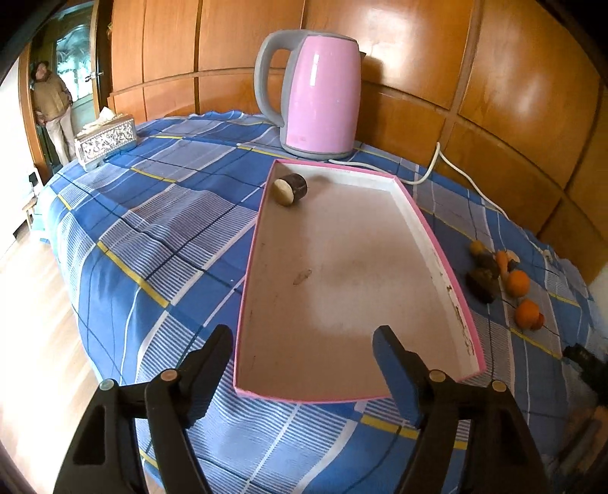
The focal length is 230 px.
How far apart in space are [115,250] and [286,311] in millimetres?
212

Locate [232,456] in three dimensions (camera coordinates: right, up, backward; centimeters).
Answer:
(-5.6, -15.3, -13.4)

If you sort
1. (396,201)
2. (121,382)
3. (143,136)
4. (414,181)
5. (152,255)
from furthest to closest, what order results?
1. (143,136)
2. (414,181)
3. (396,201)
4. (152,255)
5. (121,382)

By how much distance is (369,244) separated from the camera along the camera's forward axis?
254 millimetres

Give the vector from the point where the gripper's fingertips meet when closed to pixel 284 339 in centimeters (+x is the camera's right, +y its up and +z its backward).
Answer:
(-1.4, -2.2, -4.2)

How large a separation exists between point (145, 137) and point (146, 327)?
0.620m

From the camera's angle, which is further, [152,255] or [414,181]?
[414,181]

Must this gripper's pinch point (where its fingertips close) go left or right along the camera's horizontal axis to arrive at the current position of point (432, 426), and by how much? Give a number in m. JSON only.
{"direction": "right", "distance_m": 0.036}

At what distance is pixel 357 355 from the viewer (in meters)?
0.168

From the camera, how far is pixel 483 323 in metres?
0.205

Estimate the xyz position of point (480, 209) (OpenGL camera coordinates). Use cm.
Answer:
(38.5, 12.0, -38.8)

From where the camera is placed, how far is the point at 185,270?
203 millimetres

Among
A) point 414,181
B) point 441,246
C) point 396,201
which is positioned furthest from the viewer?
point 414,181

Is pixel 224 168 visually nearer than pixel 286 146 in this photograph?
Yes

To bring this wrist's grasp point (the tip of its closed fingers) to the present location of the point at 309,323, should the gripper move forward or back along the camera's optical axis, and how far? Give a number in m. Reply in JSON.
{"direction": "forward", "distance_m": 0.052}

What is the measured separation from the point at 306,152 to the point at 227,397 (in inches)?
15.31

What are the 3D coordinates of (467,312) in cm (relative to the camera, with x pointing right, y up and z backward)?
(14.8, -4.2, -16.9)

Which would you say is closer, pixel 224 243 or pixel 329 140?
pixel 224 243

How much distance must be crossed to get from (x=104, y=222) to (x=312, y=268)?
0.297 metres

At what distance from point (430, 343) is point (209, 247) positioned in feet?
0.759

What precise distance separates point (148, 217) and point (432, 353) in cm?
35.4

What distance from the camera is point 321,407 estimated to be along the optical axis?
14.2 centimetres

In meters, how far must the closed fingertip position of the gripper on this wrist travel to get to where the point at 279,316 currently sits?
0.057

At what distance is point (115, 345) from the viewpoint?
6.85 inches

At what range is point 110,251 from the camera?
0.207 m

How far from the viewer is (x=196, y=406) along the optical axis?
0.204 feet

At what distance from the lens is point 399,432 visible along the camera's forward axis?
5.11 inches
